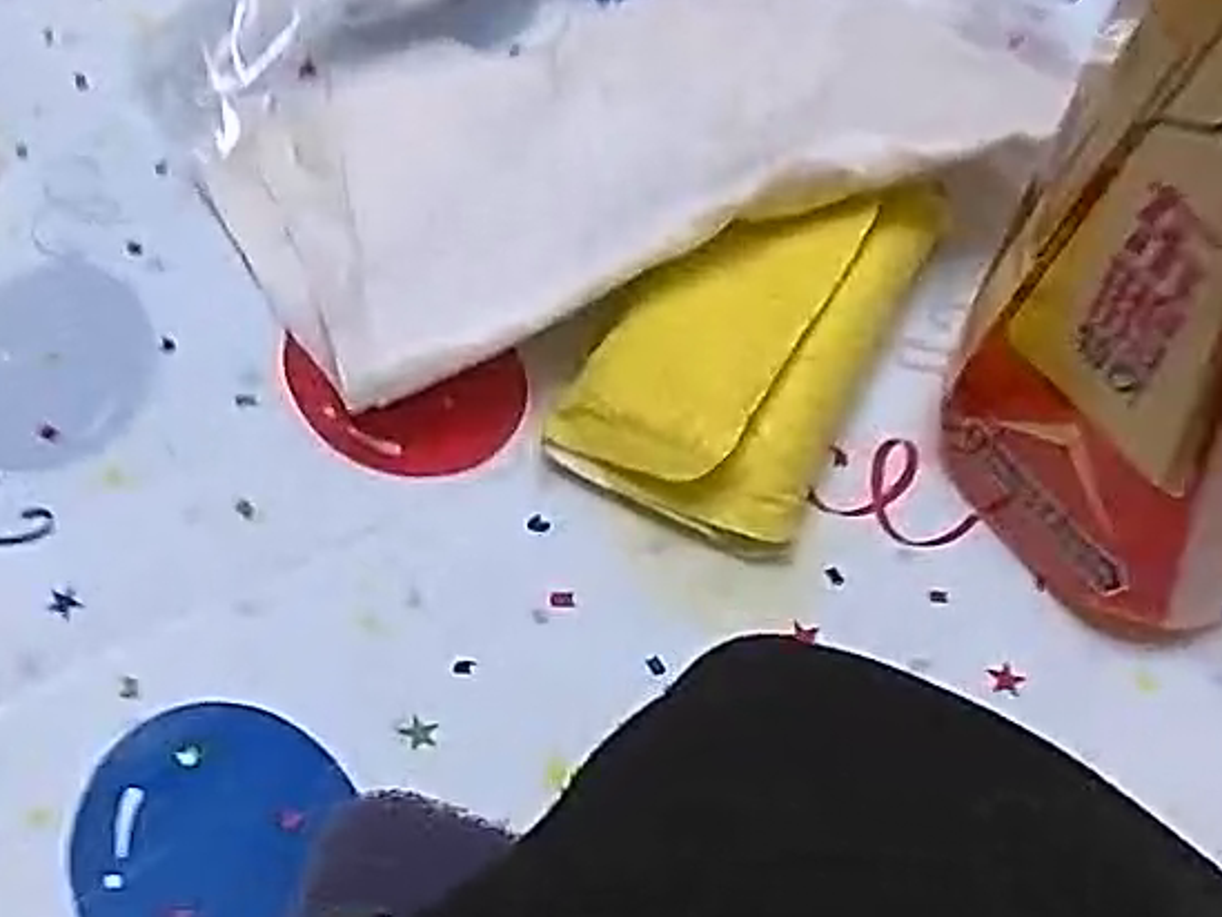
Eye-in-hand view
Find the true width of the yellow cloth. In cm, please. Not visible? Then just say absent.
3.9
